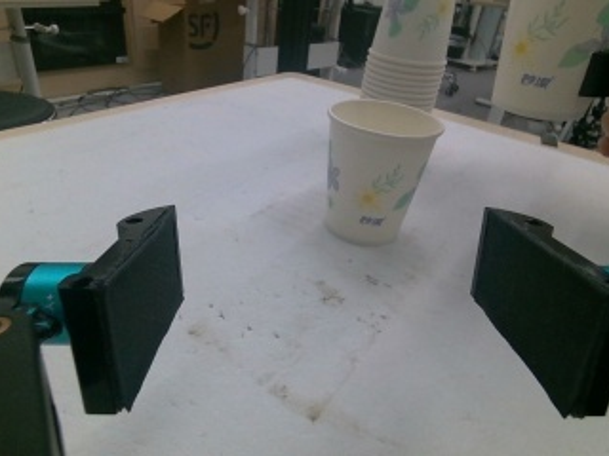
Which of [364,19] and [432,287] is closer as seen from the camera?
[432,287]

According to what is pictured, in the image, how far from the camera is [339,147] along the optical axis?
250 millimetres

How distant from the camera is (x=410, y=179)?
0.252 metres

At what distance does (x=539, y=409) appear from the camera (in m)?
0.186

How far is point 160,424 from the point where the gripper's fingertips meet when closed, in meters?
0.103

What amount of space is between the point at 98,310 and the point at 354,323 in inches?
6.61

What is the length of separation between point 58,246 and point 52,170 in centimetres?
11.0

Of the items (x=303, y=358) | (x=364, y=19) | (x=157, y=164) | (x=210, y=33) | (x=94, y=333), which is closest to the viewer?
(x=94, y=333)

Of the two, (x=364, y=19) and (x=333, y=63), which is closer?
(x=333, y=63)

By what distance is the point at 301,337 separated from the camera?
205 mm

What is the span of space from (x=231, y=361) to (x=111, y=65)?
9.277ft

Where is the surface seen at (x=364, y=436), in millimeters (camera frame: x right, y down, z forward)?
(24, 83, 165)

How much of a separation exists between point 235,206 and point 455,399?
192mm

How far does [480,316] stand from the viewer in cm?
23.4

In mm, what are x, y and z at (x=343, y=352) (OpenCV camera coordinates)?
(19, 60, 200)

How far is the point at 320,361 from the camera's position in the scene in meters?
0.194

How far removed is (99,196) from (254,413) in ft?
0.674

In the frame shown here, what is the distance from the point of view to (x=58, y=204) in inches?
11.02

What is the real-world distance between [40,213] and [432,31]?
0.332 meters

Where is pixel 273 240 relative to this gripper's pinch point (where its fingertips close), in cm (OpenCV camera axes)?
(-2.7, 0.1, 16.0)

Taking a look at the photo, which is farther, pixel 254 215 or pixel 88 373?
pixel 254 215

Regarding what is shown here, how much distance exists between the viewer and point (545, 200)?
381 mm

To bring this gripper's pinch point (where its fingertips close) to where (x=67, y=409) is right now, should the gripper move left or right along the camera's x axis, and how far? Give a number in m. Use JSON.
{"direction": "left", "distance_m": 0.099}

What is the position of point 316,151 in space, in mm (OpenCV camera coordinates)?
(12, -77, 416)

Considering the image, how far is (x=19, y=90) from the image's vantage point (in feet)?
5.651

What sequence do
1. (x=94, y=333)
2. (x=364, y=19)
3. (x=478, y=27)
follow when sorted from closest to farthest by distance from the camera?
(x=94, y=333) < (x=364, y=19) < (x=478, y=27)

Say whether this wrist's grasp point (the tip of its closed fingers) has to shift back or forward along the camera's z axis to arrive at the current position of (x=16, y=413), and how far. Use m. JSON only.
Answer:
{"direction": "back", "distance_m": 0.069}
